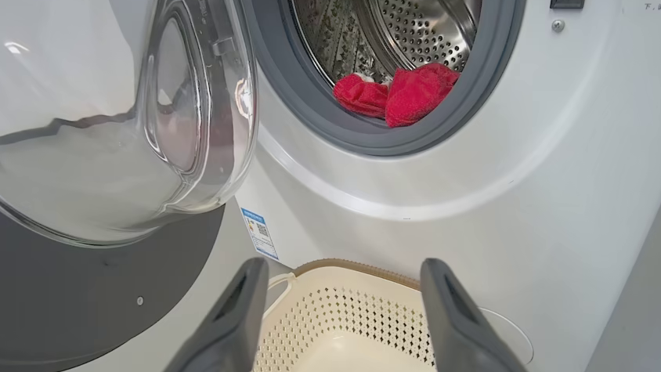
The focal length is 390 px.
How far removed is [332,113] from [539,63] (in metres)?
0.250

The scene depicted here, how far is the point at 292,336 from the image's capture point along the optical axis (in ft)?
1.808

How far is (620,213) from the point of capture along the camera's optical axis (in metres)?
0.295

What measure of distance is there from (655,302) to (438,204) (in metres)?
0.376

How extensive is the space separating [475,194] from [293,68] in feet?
0.925

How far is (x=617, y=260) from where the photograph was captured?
1.036 ft

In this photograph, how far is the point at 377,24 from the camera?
667 mm

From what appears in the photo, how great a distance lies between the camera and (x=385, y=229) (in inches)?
19.20

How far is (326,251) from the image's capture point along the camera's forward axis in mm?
595

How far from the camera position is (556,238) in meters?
0.340

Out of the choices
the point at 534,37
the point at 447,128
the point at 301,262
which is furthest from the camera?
the point at 301,262

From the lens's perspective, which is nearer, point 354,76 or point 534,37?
point 534,37

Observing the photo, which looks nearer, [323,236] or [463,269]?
[463,269]

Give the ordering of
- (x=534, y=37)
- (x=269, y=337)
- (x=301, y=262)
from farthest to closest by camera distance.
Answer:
(x=301, y=262) → (x=269, y=337) → (x=534, y=37)

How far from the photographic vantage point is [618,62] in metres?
0.250

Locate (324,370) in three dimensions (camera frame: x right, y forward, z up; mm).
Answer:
(-9, 543, -267)

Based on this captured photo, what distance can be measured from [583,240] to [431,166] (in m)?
0.158

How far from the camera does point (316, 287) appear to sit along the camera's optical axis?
1.865 ft

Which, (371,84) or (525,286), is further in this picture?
(371,84)

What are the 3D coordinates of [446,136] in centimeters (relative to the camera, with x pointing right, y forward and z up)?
(11.8, 39.8, 5.0)

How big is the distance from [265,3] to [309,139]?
0.568 ft

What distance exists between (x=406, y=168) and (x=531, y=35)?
0.185 metres

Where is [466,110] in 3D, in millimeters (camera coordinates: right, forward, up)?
(127, 365, 70)
